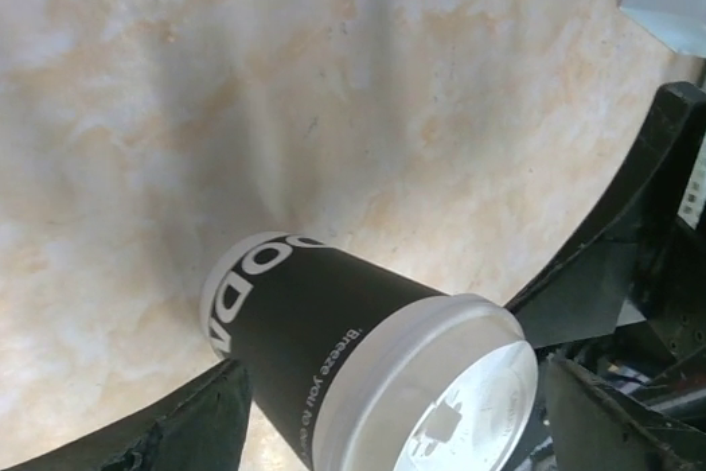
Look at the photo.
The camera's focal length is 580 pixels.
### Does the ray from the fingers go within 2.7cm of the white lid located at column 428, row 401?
yes

